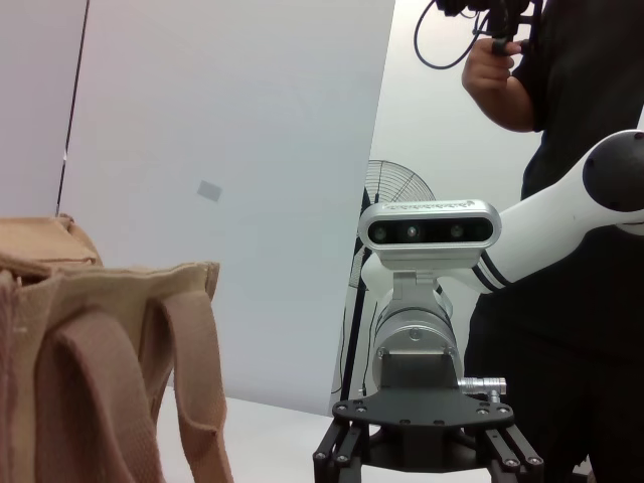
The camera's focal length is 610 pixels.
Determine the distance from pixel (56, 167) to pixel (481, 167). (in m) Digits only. 1.874
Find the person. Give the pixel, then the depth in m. (574, 151), 0.786m
